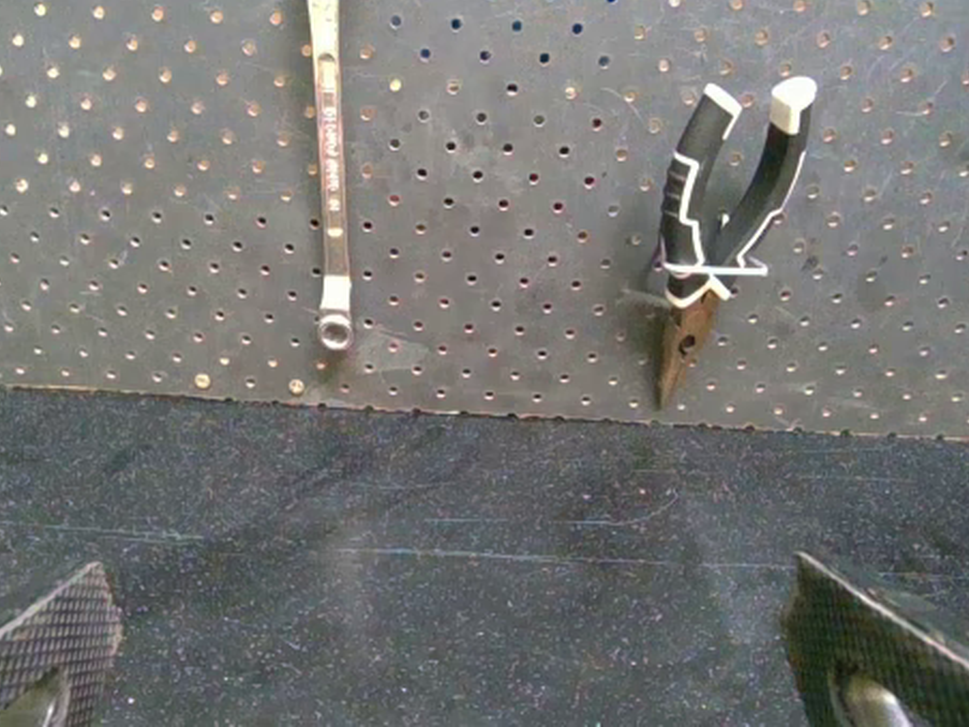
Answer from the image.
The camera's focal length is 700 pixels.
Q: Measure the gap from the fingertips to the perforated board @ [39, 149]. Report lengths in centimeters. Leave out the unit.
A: 32.3
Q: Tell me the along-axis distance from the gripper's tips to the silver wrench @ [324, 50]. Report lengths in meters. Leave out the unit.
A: 0.233
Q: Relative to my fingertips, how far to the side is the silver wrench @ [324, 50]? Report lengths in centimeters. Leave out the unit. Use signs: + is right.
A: -5.9
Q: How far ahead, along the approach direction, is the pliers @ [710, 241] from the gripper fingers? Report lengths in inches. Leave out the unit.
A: 9.8
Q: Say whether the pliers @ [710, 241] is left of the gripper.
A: no
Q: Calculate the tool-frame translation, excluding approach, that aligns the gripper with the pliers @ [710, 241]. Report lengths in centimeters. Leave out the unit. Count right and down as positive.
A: (11.5, 2.8)
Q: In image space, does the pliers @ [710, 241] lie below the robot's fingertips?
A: no
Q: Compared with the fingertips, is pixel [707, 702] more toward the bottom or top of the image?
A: bottom
